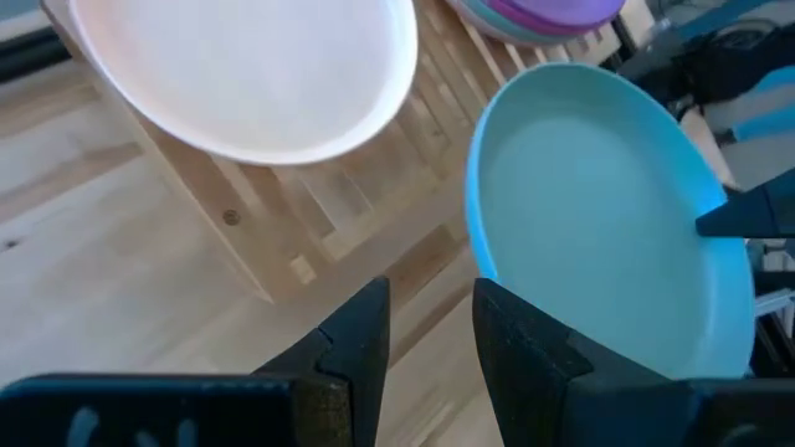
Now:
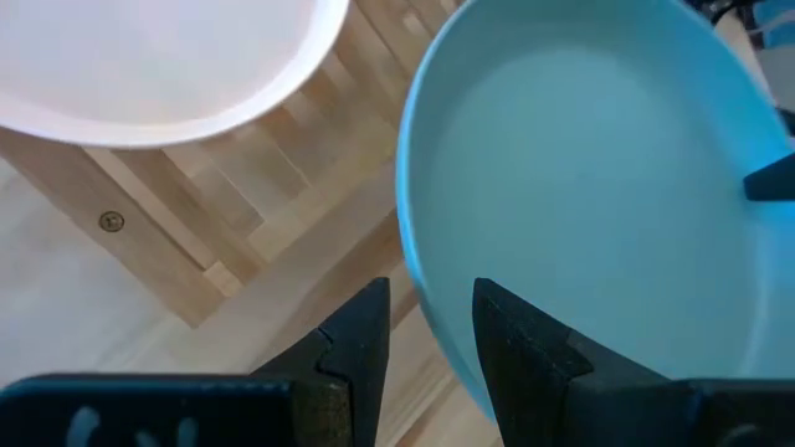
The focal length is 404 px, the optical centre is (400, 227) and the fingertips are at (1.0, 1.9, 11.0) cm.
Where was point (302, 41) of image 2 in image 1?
[377, 100]
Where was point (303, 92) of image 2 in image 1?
[374, 141]
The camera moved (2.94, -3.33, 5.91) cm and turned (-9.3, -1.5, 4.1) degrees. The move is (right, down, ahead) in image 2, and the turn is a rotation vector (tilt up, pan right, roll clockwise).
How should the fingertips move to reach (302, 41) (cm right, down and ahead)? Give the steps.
In image 1: (377, 100)
Lens distortion: small
With the camera's turn undone = (377, 100) rotated by (9.3, 1.5, -4.1) degrees = (374, 25)
Parallax in x = 374 − 302 = 72 px
Pixels from centre = 374 − 400 = -26 px
Depth = (focal length × move right − pixels from centre × move ahead) / parallax = (404 × 2.94 − (-26) × 5.91) / 72 = (1187.76 − (-153.66)) / 72 = 1341.42 / 72 = 18.6 cm
Right of the camera = (x − centre x) × depth / focal length = (302 − 400) × 18.6 / 404 = -4.5 cm
Down from the camera = (y − centre y) × depth / focal length = (41 − 227) × 18.6 / 404 = -8.6 cm
From the fingertips = (right, down, depth) − fingertips = (-4.5, -8.6, 18.6) − (1.0, 1.9, 11.0) = (-5.5, -10.5, 7.6) cm
Would the fingertips close on that exact spot? no
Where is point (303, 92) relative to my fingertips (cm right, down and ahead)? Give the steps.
In image 1: (374, 141)
Lens distortion: small
With the camera's turn undone = (374, 141) rotated by (9.3, 1.5, -4.1) degrees = (375, 71)
Parallax in x = 375 − 303 = 72 px
Pixels from centre = 375 − 400 = -25 px
Depth = (focal length × move right − pixels from centre × move ahead) / parallax = (404 × 2.94 − (-25) × 5.91) / 72 = (1187.76 − (-147.75)) / 72 = 1335.51 / 72 = 18.5 cm
Right of the camera = (x − centre x) × depth / focal length = (303 − 400) × 18.5 / 404 = -4.4 cm
Down from the camera = (y − centre y) × depth / focal length = (92 − 227) × 18.5 / 404 = -6.2 cm
From the fingertips = (right, down, depth) − fingertips = (-4.4, -6.2, 18.5) − (1.0, 1.9, 11.0) = (-5.4, -8.1, 7.5) cm
Would the fingertips close on that exact spot? no
